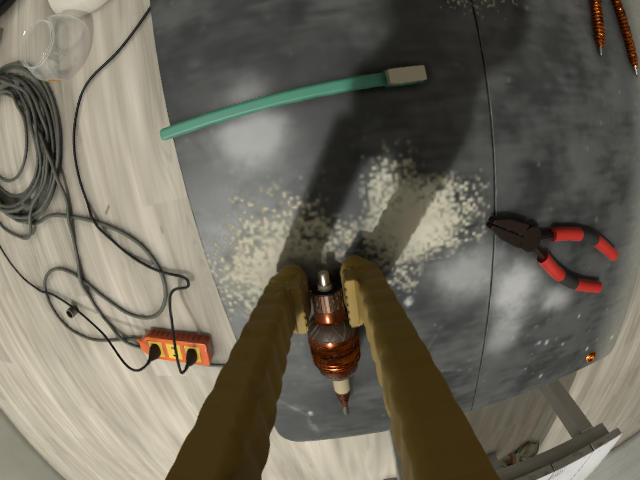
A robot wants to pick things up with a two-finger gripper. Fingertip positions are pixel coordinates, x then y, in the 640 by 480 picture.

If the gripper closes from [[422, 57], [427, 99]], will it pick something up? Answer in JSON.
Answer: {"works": false, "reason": "off_balance"}

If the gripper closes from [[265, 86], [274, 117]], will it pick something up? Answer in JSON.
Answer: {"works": true}

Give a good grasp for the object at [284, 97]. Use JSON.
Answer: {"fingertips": [[280, 74], [291, 120]]}

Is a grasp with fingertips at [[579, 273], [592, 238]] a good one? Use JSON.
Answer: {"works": false, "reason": "finger_hits_object"}

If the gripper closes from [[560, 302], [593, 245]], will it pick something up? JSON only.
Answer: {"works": false, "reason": "finger_hits_object"}

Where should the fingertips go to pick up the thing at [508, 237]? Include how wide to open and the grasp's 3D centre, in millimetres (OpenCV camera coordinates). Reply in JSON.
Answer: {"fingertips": [[559, 248], [569, 213]], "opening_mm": 34, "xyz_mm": [220, -8, 228]}

